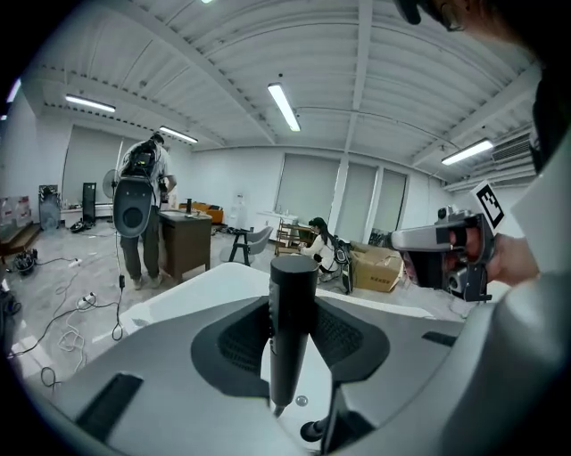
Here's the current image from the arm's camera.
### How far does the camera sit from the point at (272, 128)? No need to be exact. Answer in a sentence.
The range from the camera to the point at (272, 128) is 295 cm.

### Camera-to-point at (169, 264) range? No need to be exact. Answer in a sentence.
The camera sees the point at (169, 264) at a depth of 111 cm.

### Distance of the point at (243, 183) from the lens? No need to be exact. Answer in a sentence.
In this image, the depth of the point at (243, 183) is roughly 406 cm.

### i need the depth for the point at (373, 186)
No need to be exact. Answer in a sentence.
In camera coordinates, the point at (373, 186) has a depth of 316 cm.

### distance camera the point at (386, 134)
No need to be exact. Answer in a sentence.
The point at (386, 134) lies at roughly 201 cm from the camera.

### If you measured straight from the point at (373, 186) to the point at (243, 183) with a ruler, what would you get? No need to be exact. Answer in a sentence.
The point at (373, 186) and the point at (243, 183) sit about 382 cm from each other.

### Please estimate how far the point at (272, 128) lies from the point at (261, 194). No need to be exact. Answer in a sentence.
The actual distance between the point at (272, 128) and the point at (261, 194) is close to 185 cm.

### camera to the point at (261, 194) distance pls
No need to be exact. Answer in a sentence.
As far as I can tell, the point at (261, 194) is 393 cm from the camera.

